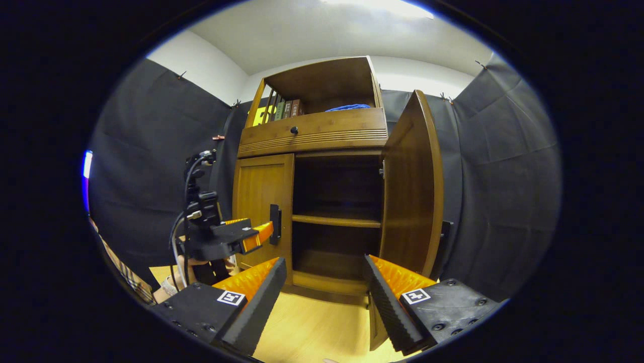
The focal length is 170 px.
Could you estimate how far the handle @ (276,224) is from the camera (m)? Use a full sentence. The distance between the lens and the handle @ (276,224) is 0.465 metres.
